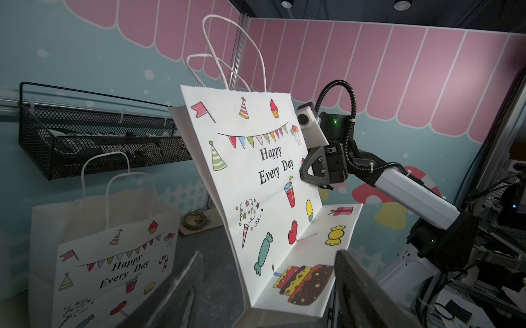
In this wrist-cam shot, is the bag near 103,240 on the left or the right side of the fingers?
left
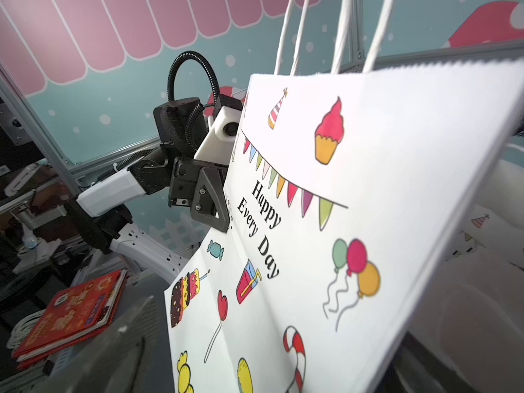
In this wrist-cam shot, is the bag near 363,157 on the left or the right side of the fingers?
right
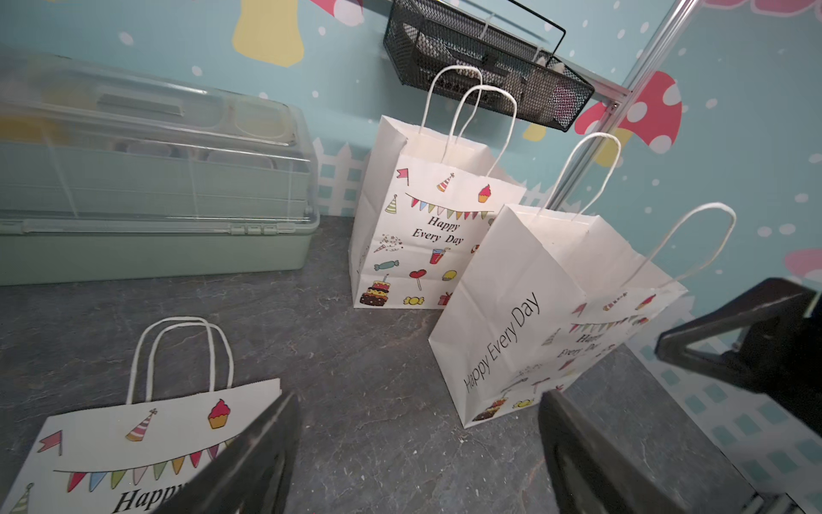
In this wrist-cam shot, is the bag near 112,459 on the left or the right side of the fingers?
left
